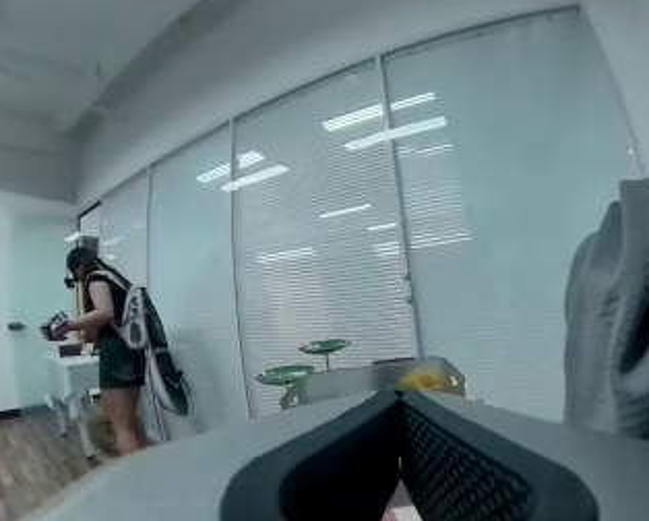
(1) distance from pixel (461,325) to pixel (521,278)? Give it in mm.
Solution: I get 325 mm.
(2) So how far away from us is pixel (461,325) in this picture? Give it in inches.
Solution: Around 48.2 in.
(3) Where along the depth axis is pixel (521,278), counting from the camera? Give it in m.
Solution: About 1.097 m.
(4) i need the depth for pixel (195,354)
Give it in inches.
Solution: Depth: 85.1 in.
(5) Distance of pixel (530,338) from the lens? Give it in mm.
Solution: It's about 1069 mm away.
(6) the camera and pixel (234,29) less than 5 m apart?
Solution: yes
